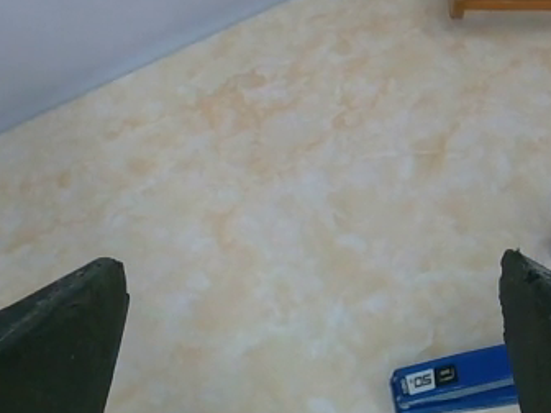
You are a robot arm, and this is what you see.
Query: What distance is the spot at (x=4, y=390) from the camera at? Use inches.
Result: It's 3.7 inches away.
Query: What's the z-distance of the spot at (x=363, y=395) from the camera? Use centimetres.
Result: The spot at (x=363, y=395) sits about 46.6 centimetres away.
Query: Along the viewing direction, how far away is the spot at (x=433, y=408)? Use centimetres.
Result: Approximately 44.1 centimetres.
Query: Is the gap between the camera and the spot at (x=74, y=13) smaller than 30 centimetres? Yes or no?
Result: No
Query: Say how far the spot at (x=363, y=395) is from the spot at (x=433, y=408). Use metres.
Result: About 0.052 metres, straight-line.
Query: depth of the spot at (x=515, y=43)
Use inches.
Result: 24.2 inches, roughly.
